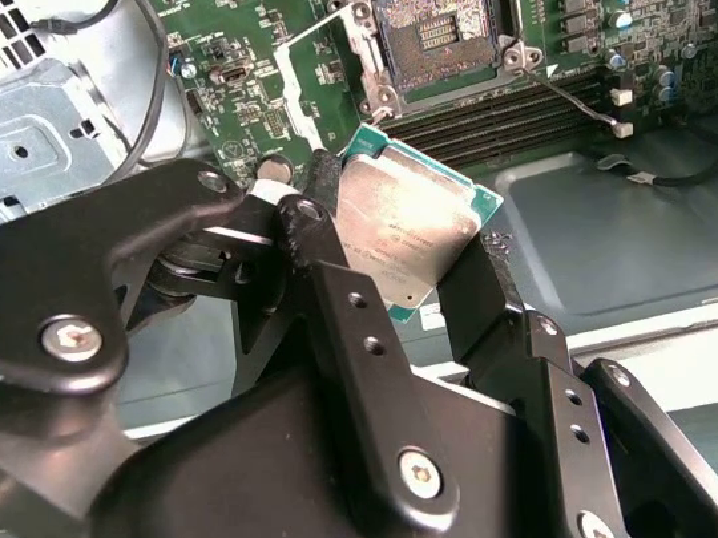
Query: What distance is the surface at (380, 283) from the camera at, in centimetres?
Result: Approximately 15.5 centimetres.
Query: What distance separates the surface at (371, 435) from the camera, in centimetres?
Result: Approximately 6.7 centimetres.
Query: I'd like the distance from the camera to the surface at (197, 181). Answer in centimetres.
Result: Approximately 10.4 centimetres.
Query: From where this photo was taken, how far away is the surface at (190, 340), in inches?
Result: Approximately 11.3 inches.
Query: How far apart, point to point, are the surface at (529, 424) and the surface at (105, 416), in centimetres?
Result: Approximately 6.7 centimetres.
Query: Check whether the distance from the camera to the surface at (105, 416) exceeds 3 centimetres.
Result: Yes.
